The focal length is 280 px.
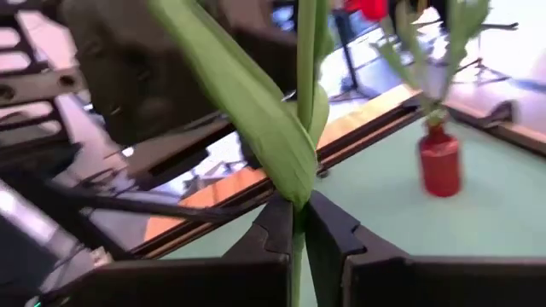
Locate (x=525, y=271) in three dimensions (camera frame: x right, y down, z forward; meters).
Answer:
(0.032, 0.015, 0.035)

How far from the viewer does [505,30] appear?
234.2 centimetres

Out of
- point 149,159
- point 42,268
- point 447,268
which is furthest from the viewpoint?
point 42,268

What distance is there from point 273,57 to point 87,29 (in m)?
0.068

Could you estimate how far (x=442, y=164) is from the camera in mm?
396

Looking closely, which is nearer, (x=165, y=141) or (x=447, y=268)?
(x=447, y=268)

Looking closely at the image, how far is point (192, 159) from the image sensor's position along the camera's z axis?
89.9cm

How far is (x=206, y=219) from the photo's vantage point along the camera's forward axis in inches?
21.90

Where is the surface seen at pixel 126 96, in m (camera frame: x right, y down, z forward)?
(-0.060, -0.022, 0.108)

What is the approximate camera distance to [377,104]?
2.293 feet

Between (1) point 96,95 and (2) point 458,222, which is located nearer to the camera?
(1) point 96,95

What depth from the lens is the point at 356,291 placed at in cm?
5.4

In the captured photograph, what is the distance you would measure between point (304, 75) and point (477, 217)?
1.380ft

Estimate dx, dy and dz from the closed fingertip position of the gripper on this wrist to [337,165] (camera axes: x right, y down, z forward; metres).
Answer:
(0.113, 0.008, 0.475)

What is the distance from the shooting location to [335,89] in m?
2.767

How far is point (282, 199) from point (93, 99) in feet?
0.271

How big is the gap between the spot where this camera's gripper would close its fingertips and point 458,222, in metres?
0.384

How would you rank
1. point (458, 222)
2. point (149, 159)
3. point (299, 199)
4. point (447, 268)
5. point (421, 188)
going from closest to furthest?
point (447, 268) < point (299, 199) < point (458, 222) < point (421, 188) < point (149, 159)

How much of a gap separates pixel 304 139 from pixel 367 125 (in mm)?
585

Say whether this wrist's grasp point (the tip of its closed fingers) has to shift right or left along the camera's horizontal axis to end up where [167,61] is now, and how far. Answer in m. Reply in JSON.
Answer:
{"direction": "left", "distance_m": 0.047}

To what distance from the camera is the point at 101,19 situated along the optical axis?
9.7 centimetres

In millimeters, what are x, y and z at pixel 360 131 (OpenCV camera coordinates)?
(186, -49, 630)

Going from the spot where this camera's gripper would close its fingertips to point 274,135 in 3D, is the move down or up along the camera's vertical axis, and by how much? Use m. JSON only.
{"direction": "up", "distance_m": 0.024}

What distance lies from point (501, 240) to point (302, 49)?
413 mm

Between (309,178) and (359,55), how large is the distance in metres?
3.497

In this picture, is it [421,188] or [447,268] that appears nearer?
[447,268]

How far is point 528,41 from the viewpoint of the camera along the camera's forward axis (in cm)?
210.3
